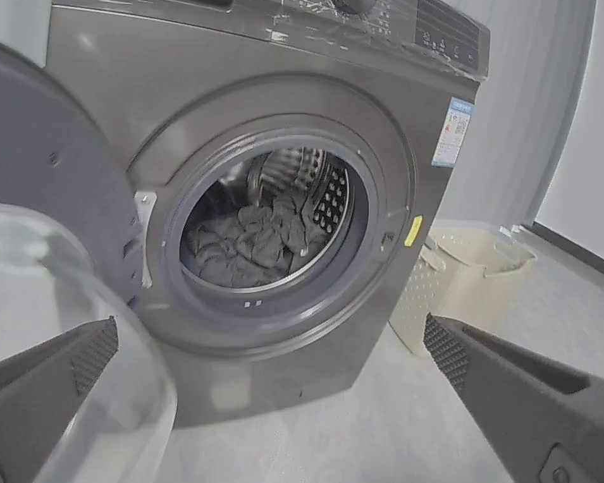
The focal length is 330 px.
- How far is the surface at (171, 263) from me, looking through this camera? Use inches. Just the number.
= 15
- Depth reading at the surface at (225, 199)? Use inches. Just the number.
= 26
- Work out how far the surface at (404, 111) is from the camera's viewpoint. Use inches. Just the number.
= 16
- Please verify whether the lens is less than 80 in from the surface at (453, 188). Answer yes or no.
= yes
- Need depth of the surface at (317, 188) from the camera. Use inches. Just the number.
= 24
